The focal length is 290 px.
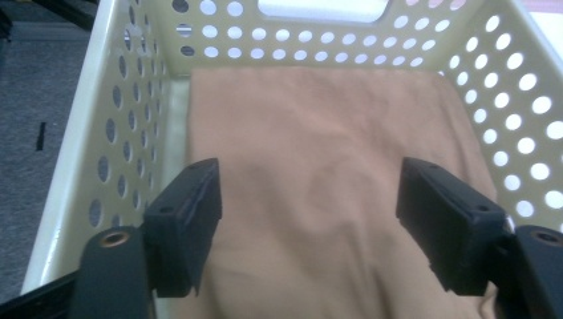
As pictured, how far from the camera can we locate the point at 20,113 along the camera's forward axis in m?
0.871

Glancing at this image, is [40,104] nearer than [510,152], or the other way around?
[510,152]

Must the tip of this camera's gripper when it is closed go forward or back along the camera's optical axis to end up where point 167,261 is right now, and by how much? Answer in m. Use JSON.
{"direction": "back", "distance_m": 0.047}

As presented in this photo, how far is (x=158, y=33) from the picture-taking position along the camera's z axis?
0.542 feet

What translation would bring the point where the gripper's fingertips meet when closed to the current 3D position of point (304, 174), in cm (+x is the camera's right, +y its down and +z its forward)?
(0.3, 0.1, 4.4)

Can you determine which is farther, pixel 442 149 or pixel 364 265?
pixel 442 149

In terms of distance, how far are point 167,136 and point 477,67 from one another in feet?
0.653

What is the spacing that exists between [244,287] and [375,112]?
0.128 m

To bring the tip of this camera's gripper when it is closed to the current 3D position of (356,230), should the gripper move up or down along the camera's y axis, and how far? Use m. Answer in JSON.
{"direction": "down", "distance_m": 0.027}

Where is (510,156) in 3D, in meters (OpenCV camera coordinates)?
(0.128, -0.002, 0.160)

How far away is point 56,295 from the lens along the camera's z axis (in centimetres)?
5.3

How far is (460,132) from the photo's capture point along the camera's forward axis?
0.173 metres

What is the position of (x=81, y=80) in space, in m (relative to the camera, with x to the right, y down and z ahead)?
(-0.066, -0.026, 0.094)

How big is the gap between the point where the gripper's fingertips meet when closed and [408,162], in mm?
38

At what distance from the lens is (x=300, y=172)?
0.519 feet

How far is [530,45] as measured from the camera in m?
0.152

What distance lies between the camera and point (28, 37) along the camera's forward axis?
3.192ft

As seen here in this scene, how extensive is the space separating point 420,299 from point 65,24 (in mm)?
1328

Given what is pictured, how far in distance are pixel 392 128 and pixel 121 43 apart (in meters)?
0.149

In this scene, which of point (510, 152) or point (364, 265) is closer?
point (364, 265)

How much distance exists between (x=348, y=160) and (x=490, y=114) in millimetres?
93

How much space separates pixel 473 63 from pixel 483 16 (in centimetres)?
2.7

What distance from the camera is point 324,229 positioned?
0.140m

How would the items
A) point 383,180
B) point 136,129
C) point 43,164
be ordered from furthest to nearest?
point 43,164
point 383,180
point 136,129

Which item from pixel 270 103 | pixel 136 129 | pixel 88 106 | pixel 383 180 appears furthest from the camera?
pixel 270 103

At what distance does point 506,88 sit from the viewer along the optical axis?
16.3 cm

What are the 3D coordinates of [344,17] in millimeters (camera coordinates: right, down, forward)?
(40, -90, 183)
